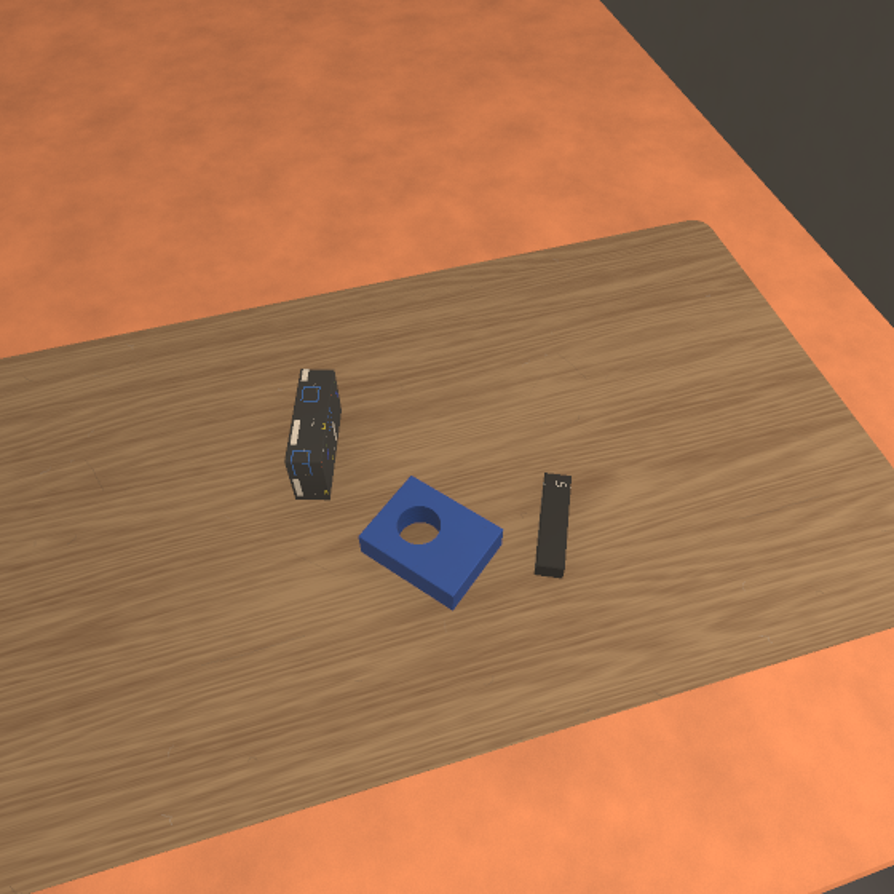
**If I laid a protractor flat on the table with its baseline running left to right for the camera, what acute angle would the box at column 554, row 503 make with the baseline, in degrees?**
81

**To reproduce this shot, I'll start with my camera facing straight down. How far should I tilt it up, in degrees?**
36

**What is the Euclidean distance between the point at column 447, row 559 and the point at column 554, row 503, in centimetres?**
8.2

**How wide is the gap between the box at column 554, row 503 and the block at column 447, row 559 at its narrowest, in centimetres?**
2.2

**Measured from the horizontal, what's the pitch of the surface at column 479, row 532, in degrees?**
0

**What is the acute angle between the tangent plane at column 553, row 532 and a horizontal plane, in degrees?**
0

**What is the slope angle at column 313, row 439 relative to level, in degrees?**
1

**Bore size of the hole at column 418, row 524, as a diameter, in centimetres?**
2.8

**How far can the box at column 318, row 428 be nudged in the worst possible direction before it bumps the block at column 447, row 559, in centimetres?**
4.1

